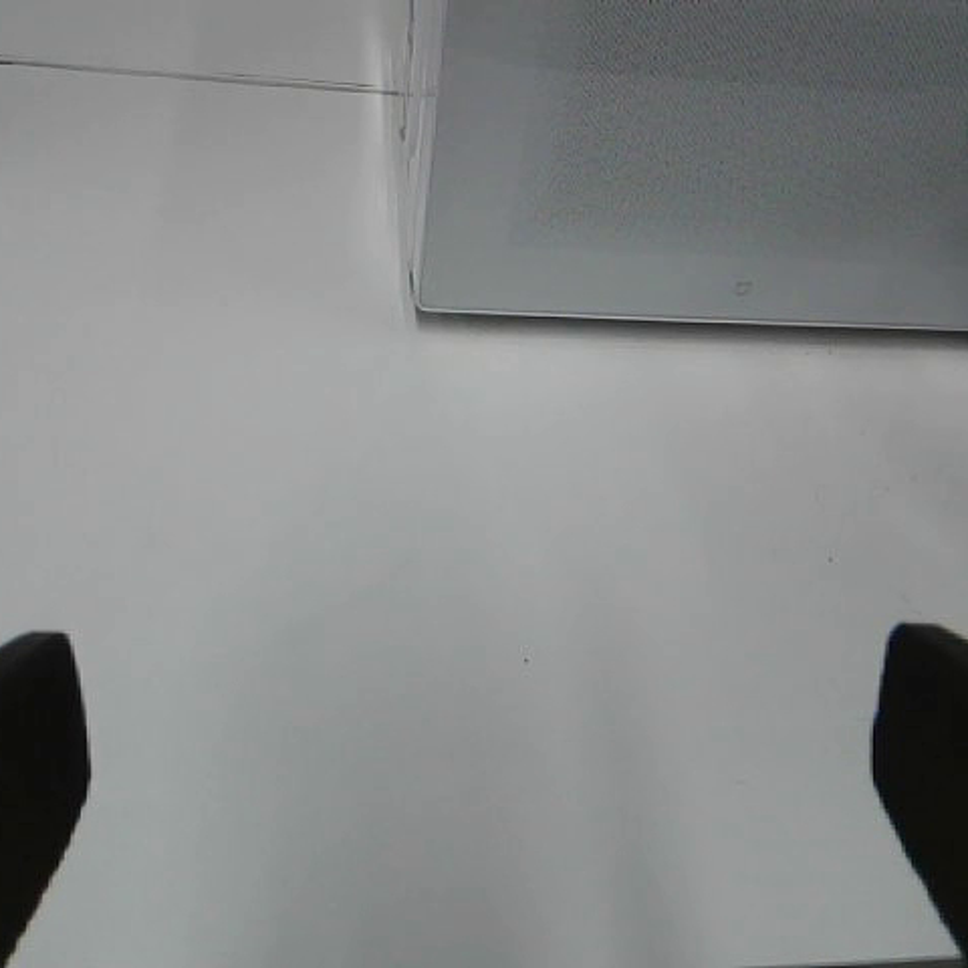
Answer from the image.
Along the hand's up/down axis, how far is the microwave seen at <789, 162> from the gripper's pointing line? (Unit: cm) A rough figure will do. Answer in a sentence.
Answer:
I'd say 3 cm up.
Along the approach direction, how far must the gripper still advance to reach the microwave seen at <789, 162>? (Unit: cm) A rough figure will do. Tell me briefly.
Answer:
About 39 cm along the axis.
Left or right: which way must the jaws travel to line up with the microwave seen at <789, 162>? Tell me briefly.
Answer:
Right.
